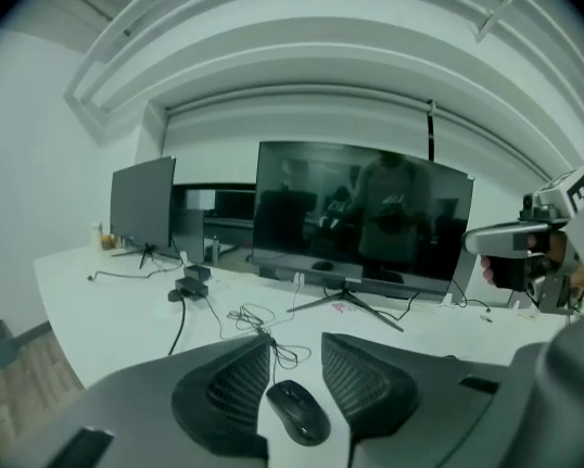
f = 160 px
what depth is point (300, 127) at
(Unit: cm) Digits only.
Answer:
82.8
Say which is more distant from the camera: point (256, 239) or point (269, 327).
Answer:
point (256, 239)
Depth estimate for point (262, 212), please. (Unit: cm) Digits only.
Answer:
46.7
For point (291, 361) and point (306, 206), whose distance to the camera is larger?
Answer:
point (306, 206)
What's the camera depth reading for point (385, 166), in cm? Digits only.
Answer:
37.7
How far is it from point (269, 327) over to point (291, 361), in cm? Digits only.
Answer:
11.1
